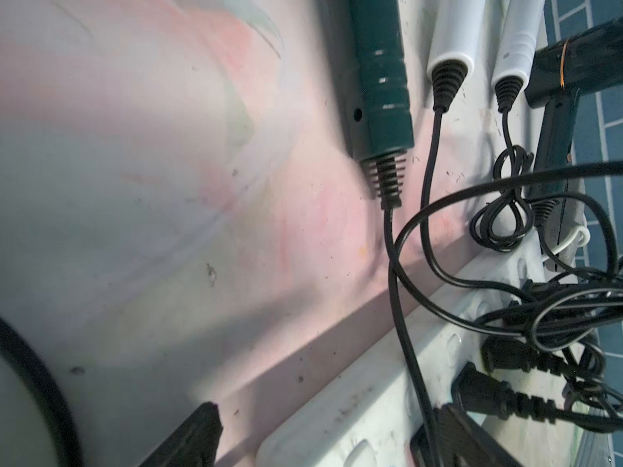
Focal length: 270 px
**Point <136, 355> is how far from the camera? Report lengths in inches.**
Roughly 3.7 inches.

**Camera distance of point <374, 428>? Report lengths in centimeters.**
It's roughly 11.1 centimeters from the lens.

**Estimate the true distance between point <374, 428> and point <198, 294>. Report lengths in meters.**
Straight line: 0.091 meters.

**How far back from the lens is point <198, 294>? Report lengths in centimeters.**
Roughly 10.7 centimeters.

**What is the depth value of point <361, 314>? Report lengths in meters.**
About 0.151 meters from the camera.

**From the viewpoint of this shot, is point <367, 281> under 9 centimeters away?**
Nope

